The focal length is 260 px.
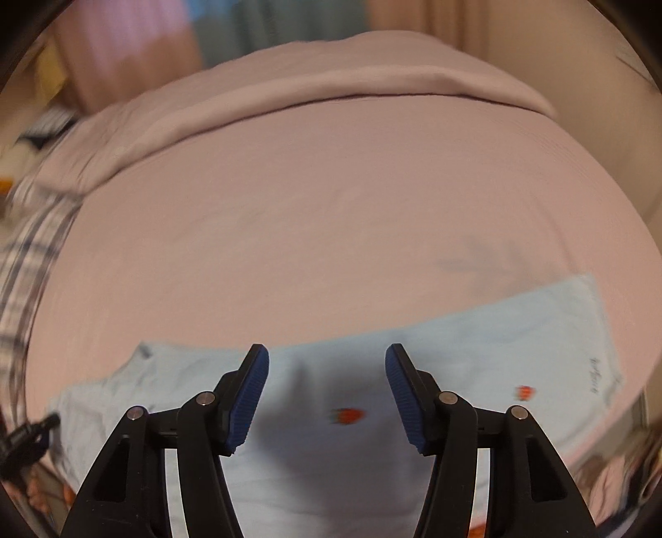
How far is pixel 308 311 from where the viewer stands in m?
0.214

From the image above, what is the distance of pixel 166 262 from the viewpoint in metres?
0.265

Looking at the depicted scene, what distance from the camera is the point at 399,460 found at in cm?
14.5

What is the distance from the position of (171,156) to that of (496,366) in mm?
615

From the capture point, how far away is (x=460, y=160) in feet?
0.936

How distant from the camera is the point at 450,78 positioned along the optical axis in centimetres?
37.0

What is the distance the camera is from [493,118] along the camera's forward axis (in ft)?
1.139

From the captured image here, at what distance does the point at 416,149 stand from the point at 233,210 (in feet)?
0.827

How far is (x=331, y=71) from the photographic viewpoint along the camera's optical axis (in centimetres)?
38.1

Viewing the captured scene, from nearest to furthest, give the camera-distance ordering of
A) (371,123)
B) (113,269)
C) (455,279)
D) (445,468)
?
(445,468) < (455,279) < (113,269) < (371,123)

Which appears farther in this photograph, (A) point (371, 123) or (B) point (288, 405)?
(A) point (371, 123)

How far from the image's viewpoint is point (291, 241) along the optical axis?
0.253 meters

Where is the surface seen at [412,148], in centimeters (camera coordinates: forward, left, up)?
(30.5, -11.2, 18.2)

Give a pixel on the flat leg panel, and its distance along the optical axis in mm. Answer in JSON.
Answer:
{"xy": [497, 352], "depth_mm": 168}

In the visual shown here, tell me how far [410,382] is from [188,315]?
221 mm

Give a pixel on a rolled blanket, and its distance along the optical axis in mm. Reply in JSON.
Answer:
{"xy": [331, 87], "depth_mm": 399}

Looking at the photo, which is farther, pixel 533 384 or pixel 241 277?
pixel 241 277

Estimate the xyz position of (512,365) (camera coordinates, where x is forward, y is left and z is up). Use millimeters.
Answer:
(160, -144, -65)

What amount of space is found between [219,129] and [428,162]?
0.420m
